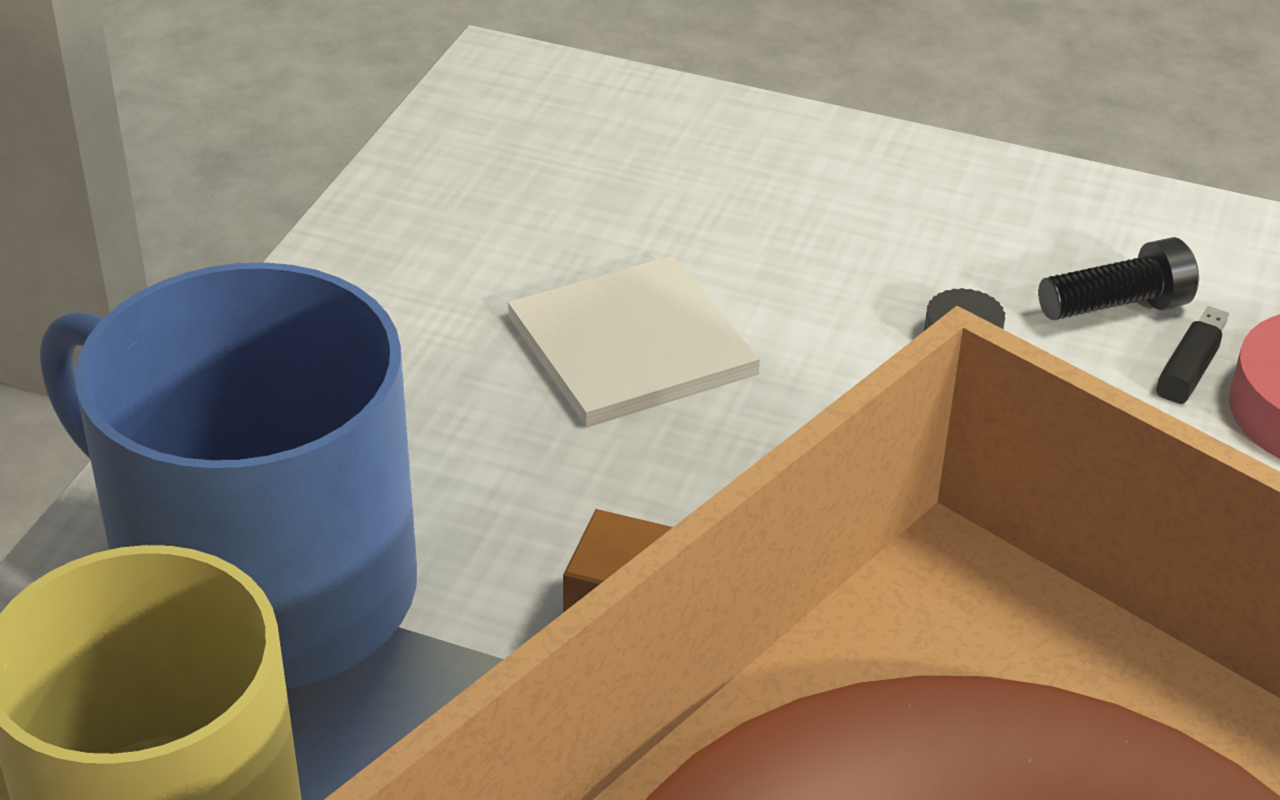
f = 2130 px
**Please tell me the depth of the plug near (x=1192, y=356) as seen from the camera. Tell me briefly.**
About 73.0 centimeters from the camera.

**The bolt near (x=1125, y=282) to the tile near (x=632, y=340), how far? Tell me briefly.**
Somewhere around 17.5 centimeters.

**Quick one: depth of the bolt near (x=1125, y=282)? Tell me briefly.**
I'd say 75.1 centimeters.

